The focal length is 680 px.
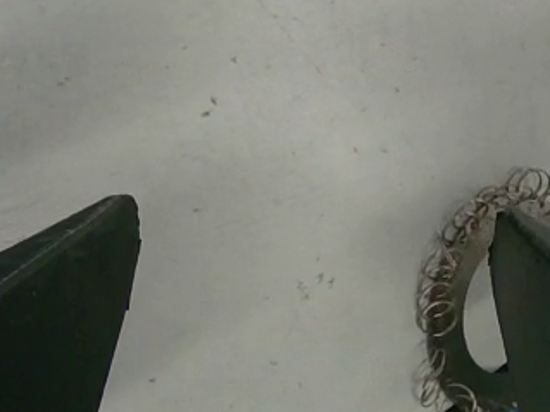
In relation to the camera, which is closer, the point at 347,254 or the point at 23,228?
the point at 23,228

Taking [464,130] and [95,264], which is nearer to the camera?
[95,264]

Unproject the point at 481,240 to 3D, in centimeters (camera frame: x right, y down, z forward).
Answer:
(12.1, 2.0, 39.1)

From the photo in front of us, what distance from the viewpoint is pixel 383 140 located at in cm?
34.1

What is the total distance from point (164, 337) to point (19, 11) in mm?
140

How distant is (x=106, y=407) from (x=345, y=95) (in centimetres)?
17.1

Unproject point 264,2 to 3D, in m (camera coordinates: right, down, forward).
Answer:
(-0.004, -0.089, 0.290)

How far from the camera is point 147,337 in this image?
11.36 inches

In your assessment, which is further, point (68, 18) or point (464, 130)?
point (464, 130)

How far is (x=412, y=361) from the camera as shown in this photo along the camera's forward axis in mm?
380

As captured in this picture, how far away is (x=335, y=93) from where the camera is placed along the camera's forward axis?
1.048 ft

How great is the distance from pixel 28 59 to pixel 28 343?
0.542ft

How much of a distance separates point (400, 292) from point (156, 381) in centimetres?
13.9

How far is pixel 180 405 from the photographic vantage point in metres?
0.303

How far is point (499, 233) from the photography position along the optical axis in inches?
5.40

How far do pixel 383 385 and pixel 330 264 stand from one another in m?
0.082

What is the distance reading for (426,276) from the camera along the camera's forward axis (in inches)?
14.72

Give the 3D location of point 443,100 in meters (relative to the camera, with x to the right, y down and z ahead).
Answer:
(0.092, -0.057, 0.361)

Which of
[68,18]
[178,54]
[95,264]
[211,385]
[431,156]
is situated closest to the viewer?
[95,264]

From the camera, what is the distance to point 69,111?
25.4 cm

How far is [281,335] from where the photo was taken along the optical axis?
12.84 inches

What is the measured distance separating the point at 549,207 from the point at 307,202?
193 millimetres

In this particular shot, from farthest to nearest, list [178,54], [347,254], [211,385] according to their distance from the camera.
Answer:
[347,254] > [211,385] > [178,54]
